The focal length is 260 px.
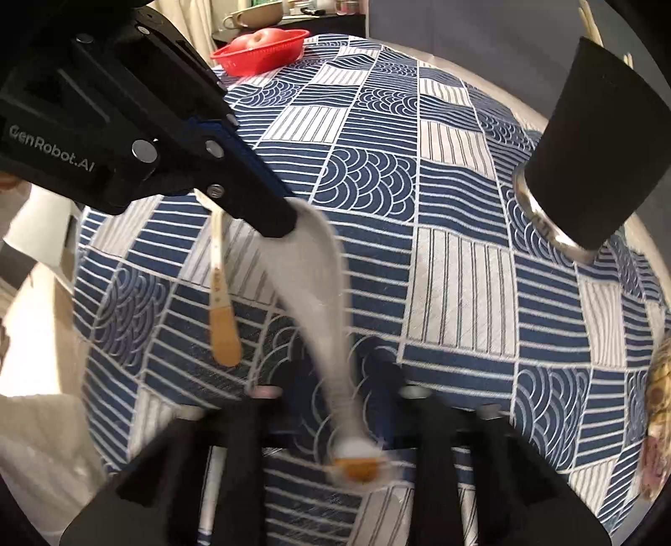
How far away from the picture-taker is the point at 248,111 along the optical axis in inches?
9.83

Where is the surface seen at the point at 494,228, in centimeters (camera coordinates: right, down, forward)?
(11.5, -3.6, 15.7)

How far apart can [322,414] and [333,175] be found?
0.528ft

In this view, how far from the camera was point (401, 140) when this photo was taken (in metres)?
0.20

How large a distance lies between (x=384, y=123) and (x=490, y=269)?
0.17m

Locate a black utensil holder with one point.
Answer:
(595, 147)

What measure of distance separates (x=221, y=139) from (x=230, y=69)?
16.28 inches

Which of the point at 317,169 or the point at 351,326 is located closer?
the point at 351,326

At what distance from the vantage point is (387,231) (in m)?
0.16

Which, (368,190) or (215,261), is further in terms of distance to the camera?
(368,190)

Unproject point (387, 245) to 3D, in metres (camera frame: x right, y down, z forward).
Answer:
(0.033, -0.020, 0.155)

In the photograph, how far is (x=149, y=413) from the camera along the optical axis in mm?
113

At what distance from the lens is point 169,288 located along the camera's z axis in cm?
15.0

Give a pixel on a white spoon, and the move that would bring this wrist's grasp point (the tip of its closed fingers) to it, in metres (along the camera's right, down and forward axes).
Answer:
[222, 328], offset (-0.061, -0.010, -0.001)

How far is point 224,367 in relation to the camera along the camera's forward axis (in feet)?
0.42

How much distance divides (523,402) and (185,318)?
0.686 feet

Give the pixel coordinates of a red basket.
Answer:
(260,52)

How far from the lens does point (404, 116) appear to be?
0.23 meters

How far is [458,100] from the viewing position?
9.87 inches
